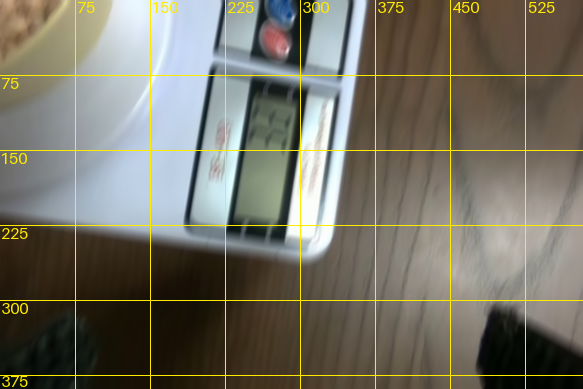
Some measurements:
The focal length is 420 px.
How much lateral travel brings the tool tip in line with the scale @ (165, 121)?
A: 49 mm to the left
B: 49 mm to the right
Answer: A
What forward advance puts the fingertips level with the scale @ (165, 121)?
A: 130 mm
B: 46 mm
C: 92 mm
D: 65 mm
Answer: C
